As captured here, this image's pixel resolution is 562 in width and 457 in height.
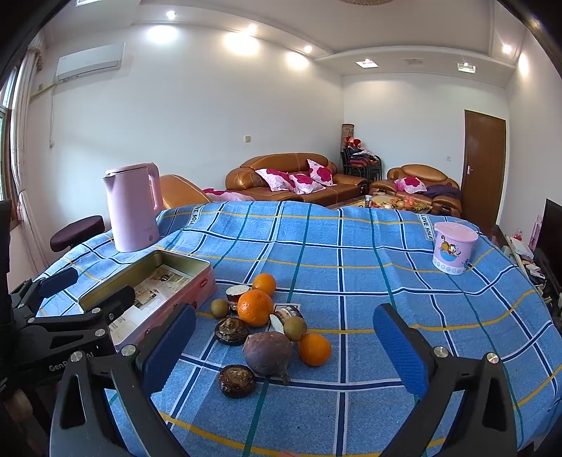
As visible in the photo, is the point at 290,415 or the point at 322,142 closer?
the point at 290,415

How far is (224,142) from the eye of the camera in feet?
8.124

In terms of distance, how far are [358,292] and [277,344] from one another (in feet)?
0.577

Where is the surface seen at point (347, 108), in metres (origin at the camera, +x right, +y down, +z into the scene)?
(1.386, -2.885, 3.885)

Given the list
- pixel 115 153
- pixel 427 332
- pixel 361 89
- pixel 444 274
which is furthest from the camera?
pixel 361 89

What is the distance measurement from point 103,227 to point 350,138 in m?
4.262

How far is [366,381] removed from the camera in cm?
17.8

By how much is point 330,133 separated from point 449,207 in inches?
104.04

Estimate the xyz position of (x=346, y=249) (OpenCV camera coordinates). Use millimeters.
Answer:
(134, 15, 449)

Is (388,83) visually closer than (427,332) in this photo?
No

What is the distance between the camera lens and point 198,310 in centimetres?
28.6

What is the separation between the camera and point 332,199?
8.838ft

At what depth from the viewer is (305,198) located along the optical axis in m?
2.423

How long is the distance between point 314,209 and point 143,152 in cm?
222.1

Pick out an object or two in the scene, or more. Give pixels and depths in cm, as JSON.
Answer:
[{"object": "small pink cup", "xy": [453, 251], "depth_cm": 32.2}, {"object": "purple round fruit", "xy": [268, 352], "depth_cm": 18.2}]

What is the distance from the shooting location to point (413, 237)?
44.4 centimetres

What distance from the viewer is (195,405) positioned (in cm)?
15.3

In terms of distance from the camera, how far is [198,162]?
91.52 inches
